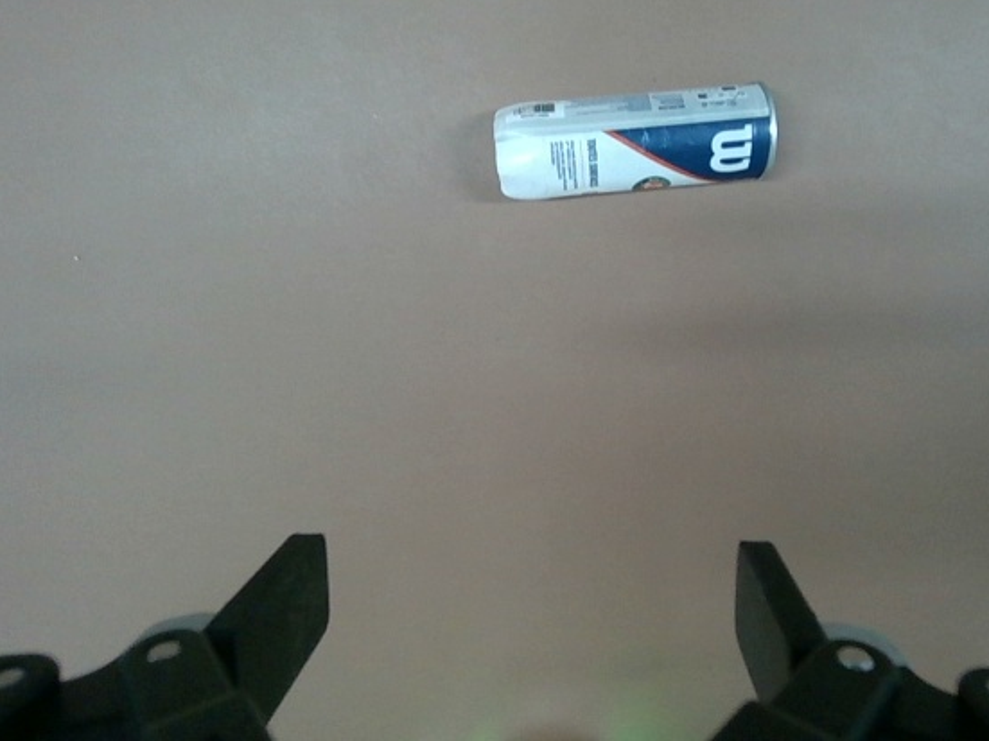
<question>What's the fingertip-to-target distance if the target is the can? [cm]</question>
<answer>40.2</answer>
